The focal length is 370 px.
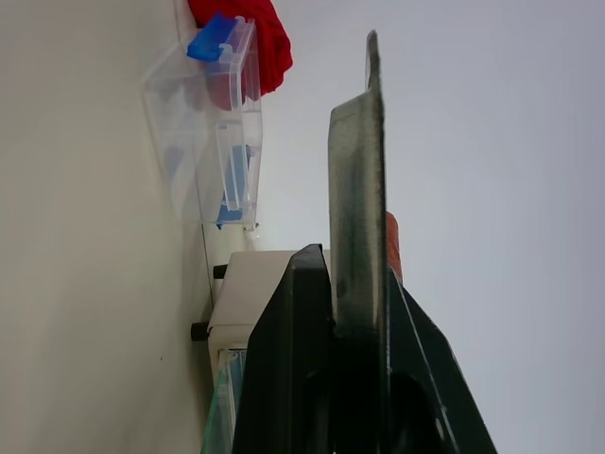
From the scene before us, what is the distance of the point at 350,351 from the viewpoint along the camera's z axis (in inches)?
2.37

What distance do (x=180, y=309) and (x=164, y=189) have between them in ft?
0.34

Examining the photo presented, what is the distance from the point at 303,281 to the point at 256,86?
0.39 m

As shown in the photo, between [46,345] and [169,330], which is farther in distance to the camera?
[169,330]

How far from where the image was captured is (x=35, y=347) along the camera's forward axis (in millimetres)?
142

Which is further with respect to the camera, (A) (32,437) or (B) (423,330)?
(A) (32,437)

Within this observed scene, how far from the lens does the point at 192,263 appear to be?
1.138 ft

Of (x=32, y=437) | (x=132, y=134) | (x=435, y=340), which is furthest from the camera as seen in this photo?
(x=132, y=134)

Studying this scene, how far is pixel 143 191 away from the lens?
23.8 centimetres

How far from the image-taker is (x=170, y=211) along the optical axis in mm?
286

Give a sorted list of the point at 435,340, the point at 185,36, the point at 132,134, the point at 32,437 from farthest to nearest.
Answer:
the point at 185,36 > the point at 132,134 > the point at 32,437 > the point at 435,340

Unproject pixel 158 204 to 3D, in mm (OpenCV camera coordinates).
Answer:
(-101, -17, 262)

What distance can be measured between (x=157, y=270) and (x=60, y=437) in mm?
121

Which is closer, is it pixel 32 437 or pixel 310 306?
pixel 310 306

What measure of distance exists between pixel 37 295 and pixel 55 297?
0.033 ft

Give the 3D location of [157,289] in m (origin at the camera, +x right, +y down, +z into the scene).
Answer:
(-0.103, 0.043, 0.263)

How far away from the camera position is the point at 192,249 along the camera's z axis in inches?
13.65

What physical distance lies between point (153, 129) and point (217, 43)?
7.4 centimetres

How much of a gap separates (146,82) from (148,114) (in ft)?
0.07

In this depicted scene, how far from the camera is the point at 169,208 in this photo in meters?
0.28

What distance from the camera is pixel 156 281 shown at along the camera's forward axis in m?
0.26

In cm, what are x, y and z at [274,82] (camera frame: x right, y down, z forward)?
(-3.4, -18.1, 46.0)

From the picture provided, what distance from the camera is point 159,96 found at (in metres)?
0.26
